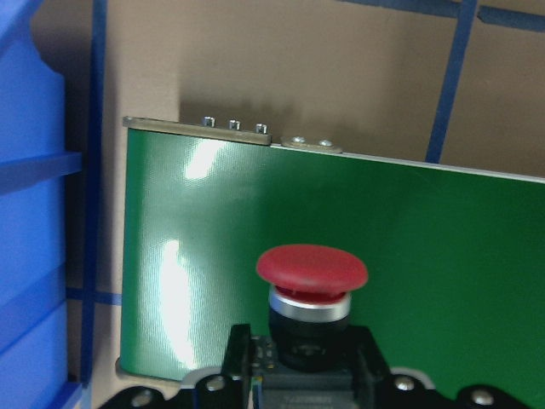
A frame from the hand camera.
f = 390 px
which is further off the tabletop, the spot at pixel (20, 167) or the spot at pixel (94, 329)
The spot at pixel (20, 167)
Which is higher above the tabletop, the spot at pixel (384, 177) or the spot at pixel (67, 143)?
The spot at pixel (384, 177)
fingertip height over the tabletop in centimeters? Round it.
~14 cm
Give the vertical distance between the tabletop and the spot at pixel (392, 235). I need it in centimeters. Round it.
~7 cm
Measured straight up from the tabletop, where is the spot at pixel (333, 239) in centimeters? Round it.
~7 cm
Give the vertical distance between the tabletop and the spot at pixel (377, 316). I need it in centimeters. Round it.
~7 cm
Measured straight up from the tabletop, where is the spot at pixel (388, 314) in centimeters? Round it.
~7 cm
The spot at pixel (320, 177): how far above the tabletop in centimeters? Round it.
~7 cm
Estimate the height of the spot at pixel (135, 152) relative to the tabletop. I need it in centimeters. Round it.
~7 cm
